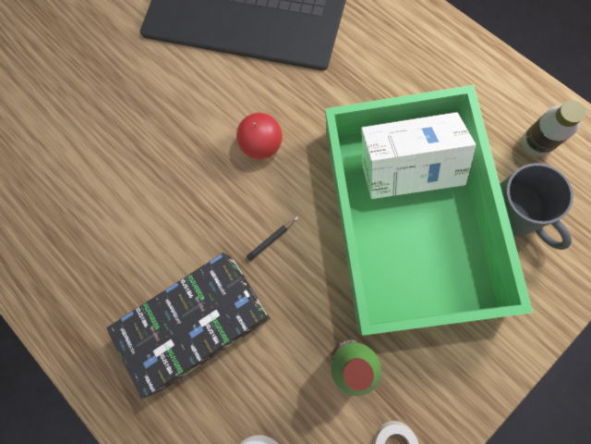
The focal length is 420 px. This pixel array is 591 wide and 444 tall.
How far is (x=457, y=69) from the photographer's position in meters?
0.646

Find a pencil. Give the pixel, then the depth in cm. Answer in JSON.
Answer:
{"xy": [270, 240], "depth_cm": 59.9}

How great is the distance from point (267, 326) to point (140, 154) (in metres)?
0.333

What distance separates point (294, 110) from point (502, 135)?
0.314 meters

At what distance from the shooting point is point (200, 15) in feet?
2.278

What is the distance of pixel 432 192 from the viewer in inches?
23.71

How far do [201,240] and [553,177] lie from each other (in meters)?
0.484

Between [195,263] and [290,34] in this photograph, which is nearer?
[195,263]

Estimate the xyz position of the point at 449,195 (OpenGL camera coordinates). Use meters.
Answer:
(0.221, 0.038, -0.599)

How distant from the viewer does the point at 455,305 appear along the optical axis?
0.564 metres

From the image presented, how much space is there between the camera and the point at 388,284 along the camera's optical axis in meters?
0.578

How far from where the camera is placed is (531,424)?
1176 mm

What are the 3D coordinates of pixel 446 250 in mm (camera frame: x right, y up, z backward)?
(211, -39, -582)

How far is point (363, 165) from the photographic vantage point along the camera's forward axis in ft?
1.987

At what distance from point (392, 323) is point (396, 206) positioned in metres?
0.180

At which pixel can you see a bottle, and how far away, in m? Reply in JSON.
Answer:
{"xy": [355, 367], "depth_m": 0.414}

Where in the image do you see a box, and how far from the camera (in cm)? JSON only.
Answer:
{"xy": [186, 325], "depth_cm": 52.7}

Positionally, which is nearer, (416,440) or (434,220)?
(416,440)

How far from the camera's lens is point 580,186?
59.0cm

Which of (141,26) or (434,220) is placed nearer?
(434,220)
